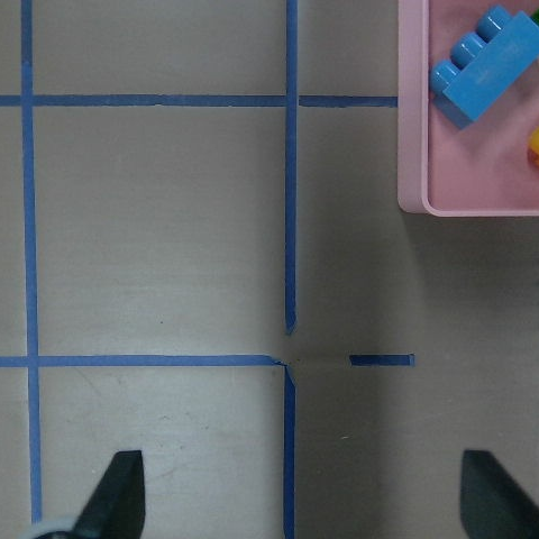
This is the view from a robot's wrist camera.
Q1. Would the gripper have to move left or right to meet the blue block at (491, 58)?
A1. right

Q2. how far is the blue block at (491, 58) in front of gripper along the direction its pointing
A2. 304 millimeters

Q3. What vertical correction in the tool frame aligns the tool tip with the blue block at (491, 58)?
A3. 204 millimeters up

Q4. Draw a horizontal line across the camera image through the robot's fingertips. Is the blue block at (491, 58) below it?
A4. no

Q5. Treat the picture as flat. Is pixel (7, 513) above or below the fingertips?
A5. below

